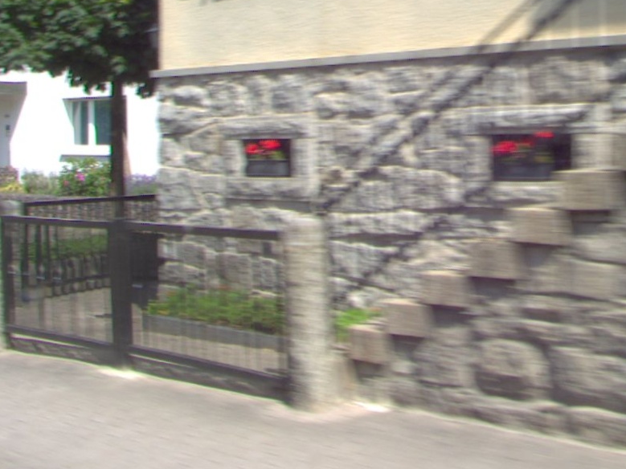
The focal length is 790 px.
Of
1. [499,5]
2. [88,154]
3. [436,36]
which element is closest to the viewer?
[499,5]

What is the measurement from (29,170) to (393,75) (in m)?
14.1

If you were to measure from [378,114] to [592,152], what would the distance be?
1713 mm

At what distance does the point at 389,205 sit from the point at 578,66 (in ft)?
5.70

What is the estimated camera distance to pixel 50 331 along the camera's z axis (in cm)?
751

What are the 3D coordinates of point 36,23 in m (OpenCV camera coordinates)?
(-3.40, -2.56, 10.35)

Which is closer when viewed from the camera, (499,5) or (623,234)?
(623,234)

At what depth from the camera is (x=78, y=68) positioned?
1077 cm

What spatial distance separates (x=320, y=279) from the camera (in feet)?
15.1

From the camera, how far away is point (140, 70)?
1033 cm

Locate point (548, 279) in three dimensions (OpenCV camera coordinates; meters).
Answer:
(1.18, 0.22, 3.84)

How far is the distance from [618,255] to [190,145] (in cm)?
459

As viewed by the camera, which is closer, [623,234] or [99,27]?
[623,234]

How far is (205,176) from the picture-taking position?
7.13 meters

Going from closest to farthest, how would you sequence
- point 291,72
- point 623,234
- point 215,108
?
point 623,234 → point 291,72 → point 215,108

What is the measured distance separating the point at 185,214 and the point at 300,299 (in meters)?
3.11

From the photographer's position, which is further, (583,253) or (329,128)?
(329,128)

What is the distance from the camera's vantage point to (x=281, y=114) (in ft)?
21.4

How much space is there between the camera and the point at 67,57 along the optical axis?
10810 millimetres

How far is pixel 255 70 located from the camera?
21.8ft

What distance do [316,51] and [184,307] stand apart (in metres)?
2.39

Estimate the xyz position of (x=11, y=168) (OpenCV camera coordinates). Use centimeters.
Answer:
(-672, -149, 1907)

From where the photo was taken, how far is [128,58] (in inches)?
382
